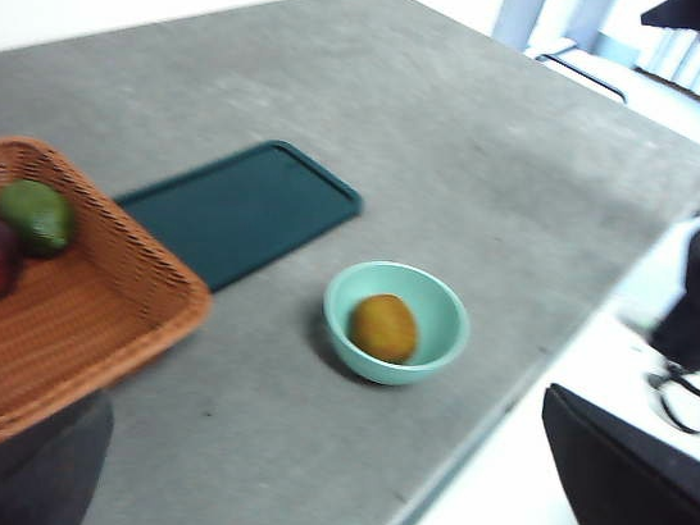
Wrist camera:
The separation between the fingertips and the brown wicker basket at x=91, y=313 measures 42 centimetres.
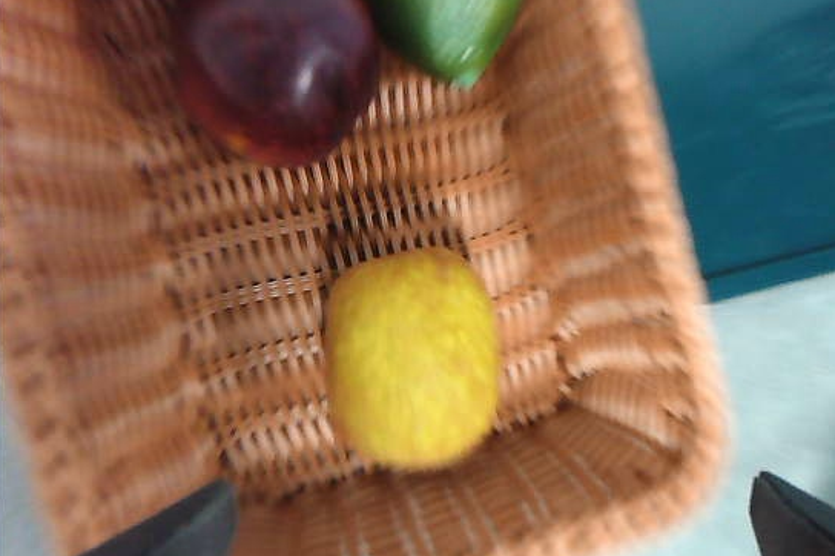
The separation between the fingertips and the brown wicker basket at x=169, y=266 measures 17 centimetres.
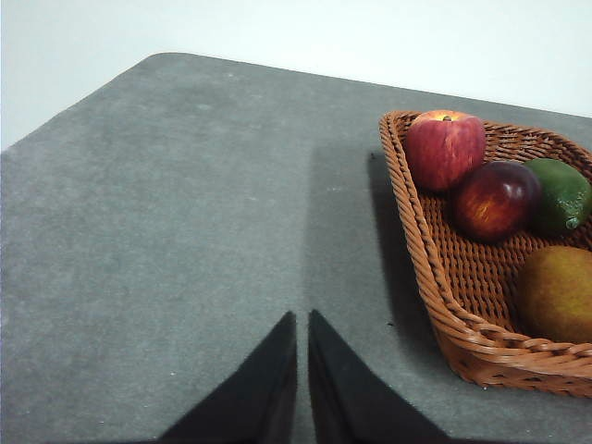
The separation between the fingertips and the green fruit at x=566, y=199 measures 29 centimetres.
